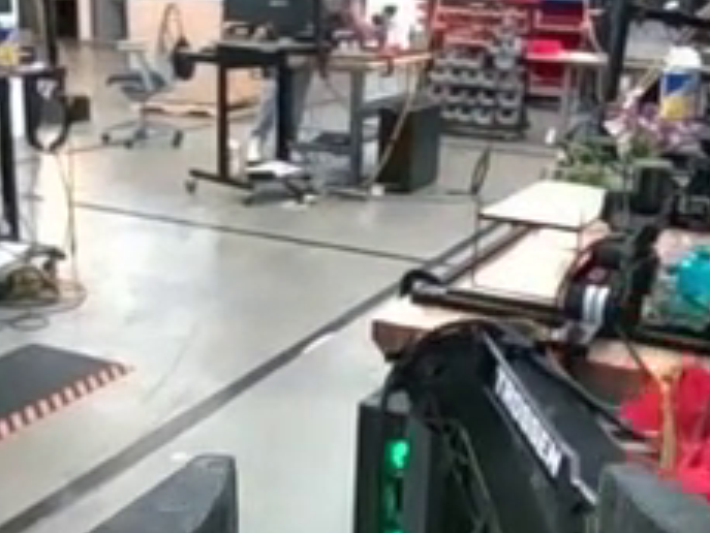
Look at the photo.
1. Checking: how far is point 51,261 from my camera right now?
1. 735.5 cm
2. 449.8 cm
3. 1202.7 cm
2.
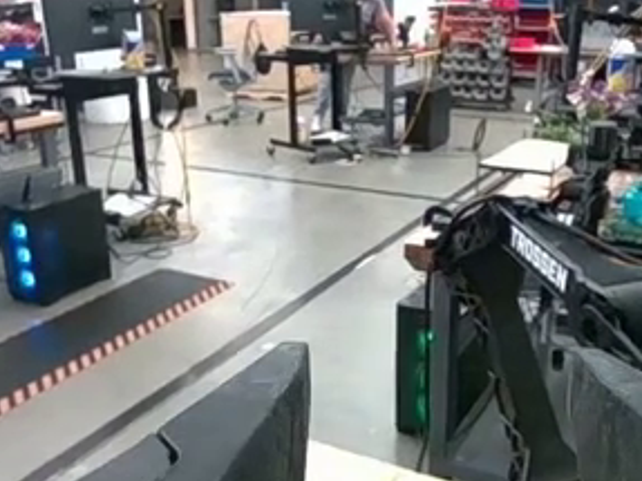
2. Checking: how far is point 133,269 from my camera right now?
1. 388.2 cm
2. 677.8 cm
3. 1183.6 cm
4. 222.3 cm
1.
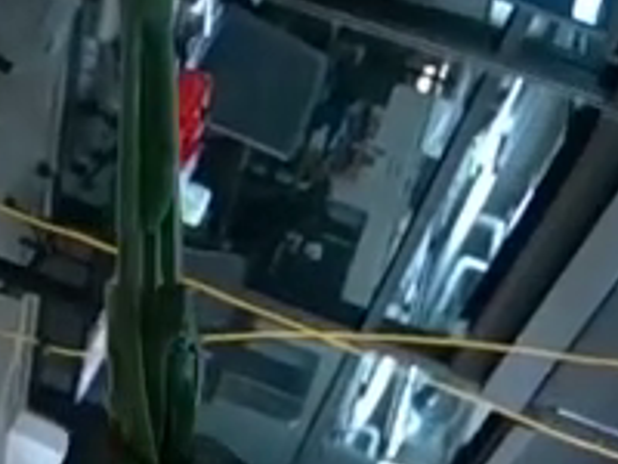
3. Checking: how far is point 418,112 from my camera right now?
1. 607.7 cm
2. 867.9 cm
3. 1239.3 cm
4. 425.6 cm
4.
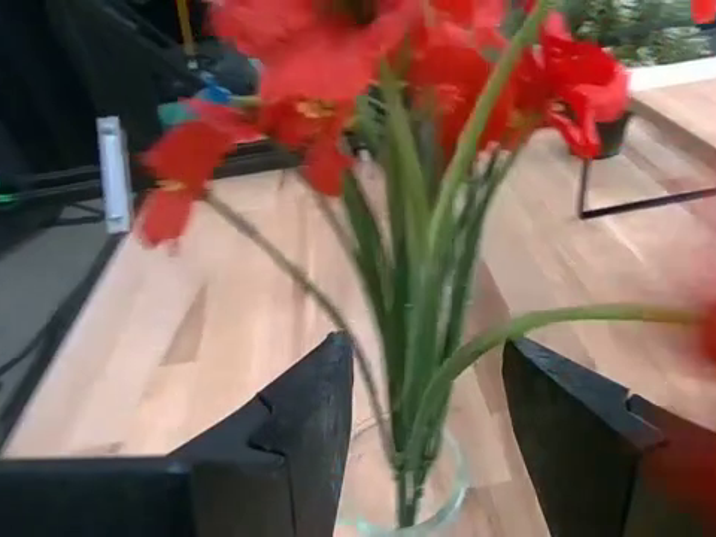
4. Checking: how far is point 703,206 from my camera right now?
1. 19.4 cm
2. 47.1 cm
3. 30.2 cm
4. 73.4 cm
2.
